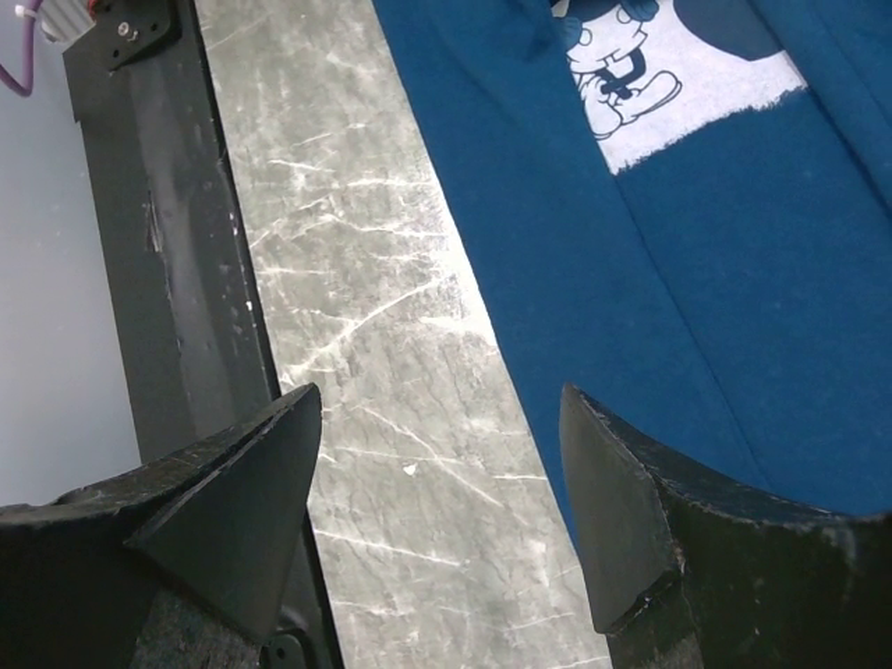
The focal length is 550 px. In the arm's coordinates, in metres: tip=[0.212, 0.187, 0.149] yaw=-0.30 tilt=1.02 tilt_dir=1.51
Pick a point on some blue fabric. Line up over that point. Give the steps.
Blue fabric: at (707, 286)
Where the gripper would land: (546, 393)
Offset right in the image ≈ 0.076 m
Offset up in the image ≈ 0.050 m
Image right, in the arm's axes = (cos(yaw), sin(yaw)) = (cos(-0.30), sin(-0.30)) = (0.955, -0.296)
Image up, in the arm's axes = (-sin(yaw), cos(yaw)) = (0.296, 0.955)
Move = offset right × image right + offset up × image up = 0.076 × (0.955, -0.296) + 0.050 × (0.296, 0.955) = (0.087, 0.025) m
Goal = tip + move = (0.212, 0.187) + (0.087, 0.025) = (0.299, 0.212) m
Length of the move = √(0.087² + 0.025²) = 0.091 m
Lined up before the move (within 0.02 m)? 0.091 ≥ 0.02, so no
